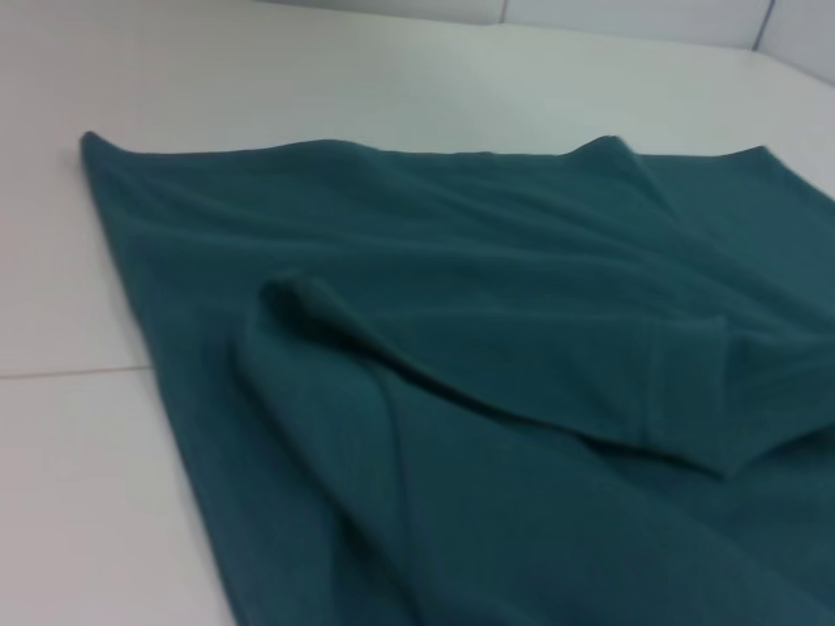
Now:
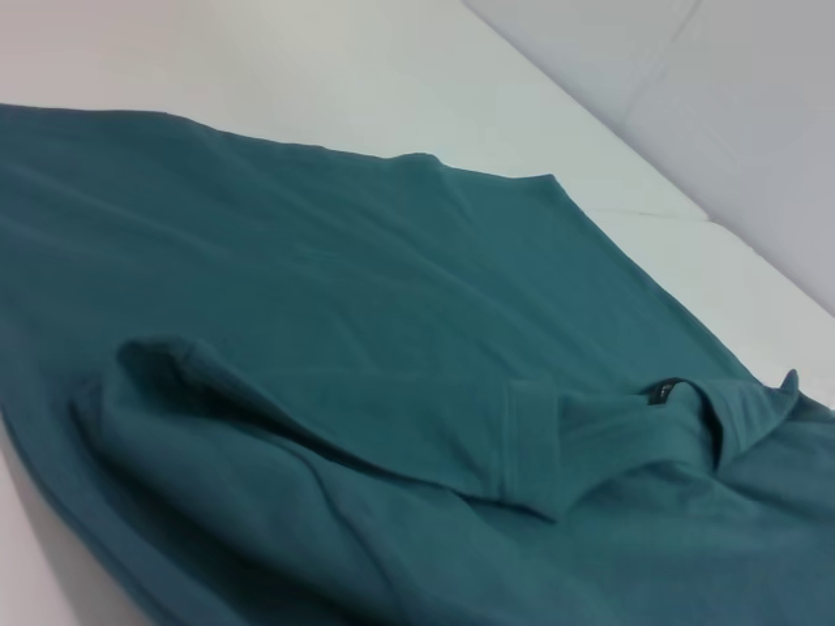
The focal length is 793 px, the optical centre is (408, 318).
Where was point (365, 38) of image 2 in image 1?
[678, 134]
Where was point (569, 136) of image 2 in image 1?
out of view
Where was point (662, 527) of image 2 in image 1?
out of view
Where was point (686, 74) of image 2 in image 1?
out of view
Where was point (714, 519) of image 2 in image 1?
out of view
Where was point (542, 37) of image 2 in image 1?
out of view
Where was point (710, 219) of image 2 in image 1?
out of view
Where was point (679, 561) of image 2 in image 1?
out of view
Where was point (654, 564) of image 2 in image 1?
out of view
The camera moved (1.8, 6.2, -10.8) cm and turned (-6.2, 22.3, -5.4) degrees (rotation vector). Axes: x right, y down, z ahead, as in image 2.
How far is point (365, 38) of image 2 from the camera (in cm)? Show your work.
In image 1: (678, 134)
Lens distortion: small
With the camera's turn undone = (678, 134) rotated by (6.2, -22.3, 5.4) degrees = (382, 65)
Parallax in y = 65 - 38 = 27 px
Pixels from centre = 65 - 318 = -253 px
Depth = (focal length · move down - pixels from centre · move ahead) / parallax = (793 · 6.2 - (-253) · (-10.8)) / 27 = (4916.6 - 2732.4) / 27 = 2184.2 / 27 = 80.9 cm
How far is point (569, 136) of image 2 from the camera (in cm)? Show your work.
In image 1: out of view, so can't triangulate
Estimated depth ≈ 92.5 cm
